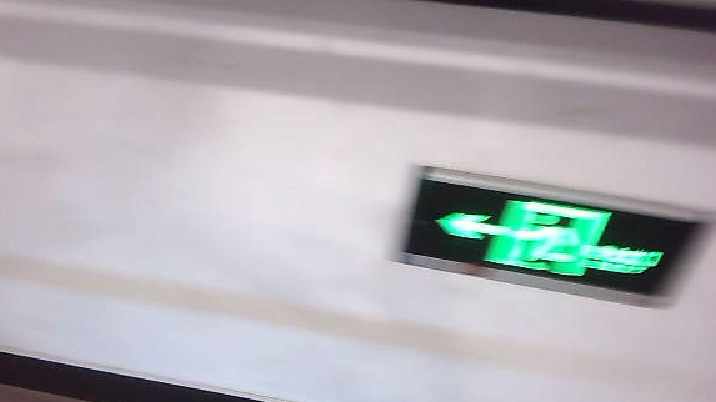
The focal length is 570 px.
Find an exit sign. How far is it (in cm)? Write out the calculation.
Pixel: (517, 231)
Endpoints: (413, 215), (684, 260)
Apparent size = √((684 − 413)² + (260 − 215)²) = 275 px
True size ≈ 35.4 cm
Depth = focal length × true size ÷ apparent size = 570 × 35.4 ÷ 275 = 73.4 cm
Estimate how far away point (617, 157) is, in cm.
69.8
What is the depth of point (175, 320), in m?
0.988
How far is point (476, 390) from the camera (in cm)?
95.4
